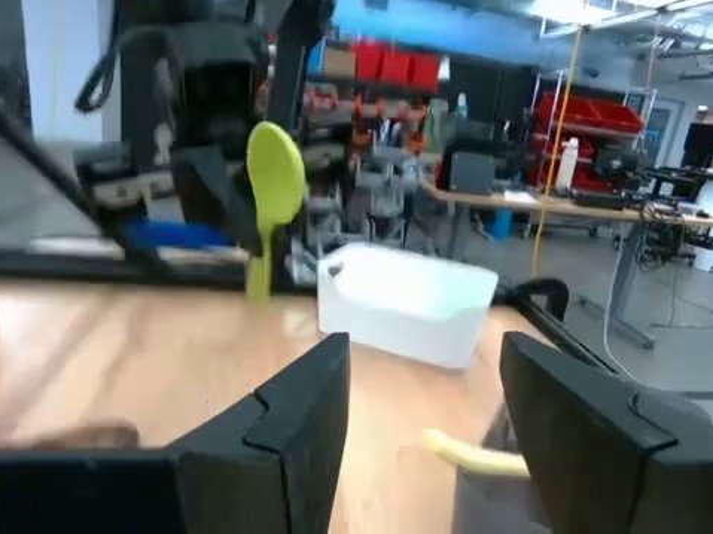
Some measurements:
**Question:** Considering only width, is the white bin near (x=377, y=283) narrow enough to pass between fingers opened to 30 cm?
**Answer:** yes

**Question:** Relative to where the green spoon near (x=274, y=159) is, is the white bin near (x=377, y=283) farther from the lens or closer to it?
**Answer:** farther

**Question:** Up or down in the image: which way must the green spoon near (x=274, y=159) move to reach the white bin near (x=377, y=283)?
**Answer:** down

